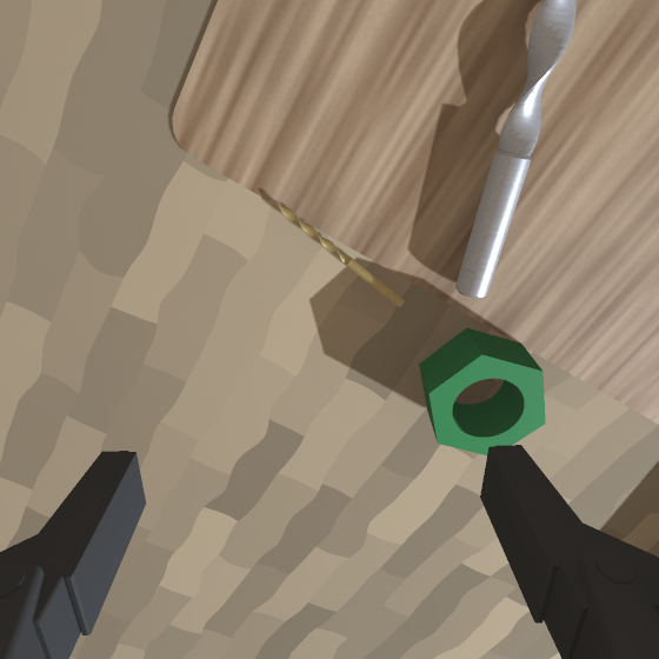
Input: What's the left-right, up-down, front-back correction to get the jaws on the drill bit at (x=514, y=150), in mm? Use a full sentence.
Output: Along the gripper's own axes, the drill bit at (x=514, y=150) is offset from the fingertips by 60 mm to the right, 54 mm up and 76 mm forward.
Input: need to line up on the drill bit at (x=343, y=257), how much each way
Report lengths in mm. Use a full sentence.
Output: The end effector points straight at the drill bit at (x=343, y=257) after shifting 10 mm to the right and 20 mm up.
Input: At what distance from the camera does the spot at pixel (x=118, y=205) appear, in mm? Use a full sentence.
Output: The spot at pixel (x=118, y=205) is at a depth of 158 mm.
Input: What vertical offset, in the gripper frame, lies between the spot at pixel (x=5, y=121) and the gripper's approach axis, in mm? Use a full sentence.
Output: In the gripper's frame, the spot at pixel (x=5, y=121) sits relative to its pointing line, up or down, at 62 mm up.
Input: Does the hand have to go higher or lower in its camera image to point at the spot at pixel (x=118, y=205)? Use a full sentence.
Output: To point right at the spot at pixel (x=118, y=205), the image-frame shift for the gripper is up.
